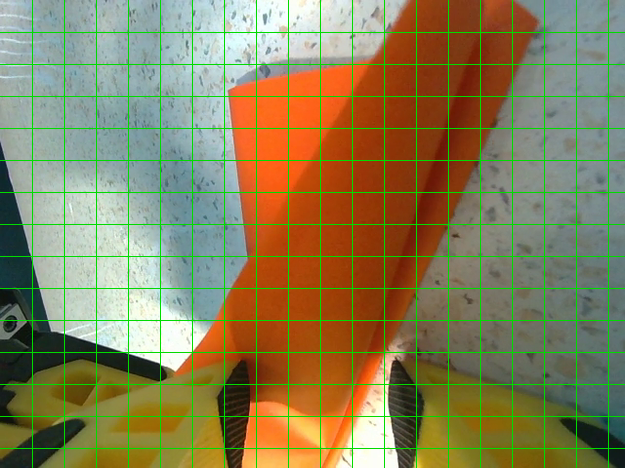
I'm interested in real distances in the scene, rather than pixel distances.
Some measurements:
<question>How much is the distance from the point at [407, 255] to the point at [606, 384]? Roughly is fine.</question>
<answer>0.04 metres.</answer>
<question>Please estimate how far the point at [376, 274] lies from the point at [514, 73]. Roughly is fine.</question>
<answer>0.04 metres.</answer>
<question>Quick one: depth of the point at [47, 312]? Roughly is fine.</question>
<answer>0.57 metres.</answer>
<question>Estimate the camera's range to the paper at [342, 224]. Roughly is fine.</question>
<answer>0.08 metres.</answer>
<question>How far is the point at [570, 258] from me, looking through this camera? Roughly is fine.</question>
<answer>0.06 metres.</answer>
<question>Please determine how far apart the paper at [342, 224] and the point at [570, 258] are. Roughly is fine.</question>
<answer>0.04 metres.</answer>
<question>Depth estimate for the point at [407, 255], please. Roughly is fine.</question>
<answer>0.08 metres.</answer>
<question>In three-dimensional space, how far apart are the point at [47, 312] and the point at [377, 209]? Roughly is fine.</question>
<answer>0.66 metres.</answer>
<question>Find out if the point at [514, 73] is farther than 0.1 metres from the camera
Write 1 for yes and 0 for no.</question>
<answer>0</answer>
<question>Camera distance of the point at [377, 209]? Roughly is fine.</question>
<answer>0.08 metres.</answer>
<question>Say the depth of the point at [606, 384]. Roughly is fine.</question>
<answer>0.06 metres.</answer>
